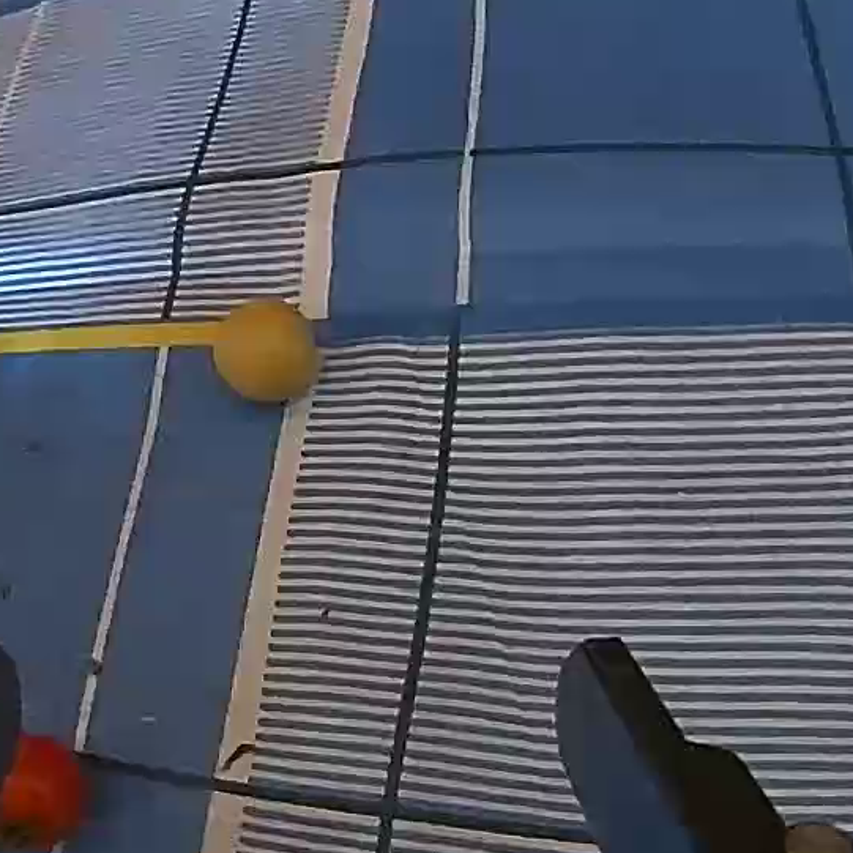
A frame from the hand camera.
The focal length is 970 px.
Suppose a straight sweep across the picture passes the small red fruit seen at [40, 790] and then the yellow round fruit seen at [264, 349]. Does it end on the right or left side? right
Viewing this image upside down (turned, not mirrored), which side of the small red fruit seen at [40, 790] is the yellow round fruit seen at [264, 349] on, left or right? left
